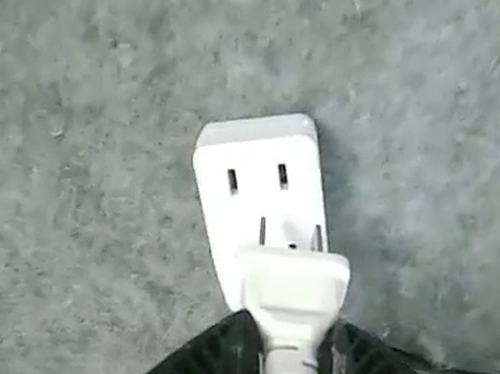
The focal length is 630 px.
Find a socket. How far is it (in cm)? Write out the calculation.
Location: (257, 173)
Edges: (204, 218), (323, 201)
Span in pixels = √((323 − 204)² + (218 − 201)²) = 120 px
Actual span ≈ 3.0 cm
Depth = focal length × actual span ÷ span in pixels = 630 × 3.0 ÷ 120 = 15.8 cm
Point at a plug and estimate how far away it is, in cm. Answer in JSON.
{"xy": [291, 285], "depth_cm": 13.2}
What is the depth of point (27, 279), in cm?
18.0
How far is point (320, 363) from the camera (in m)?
0.130
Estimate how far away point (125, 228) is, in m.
0.175
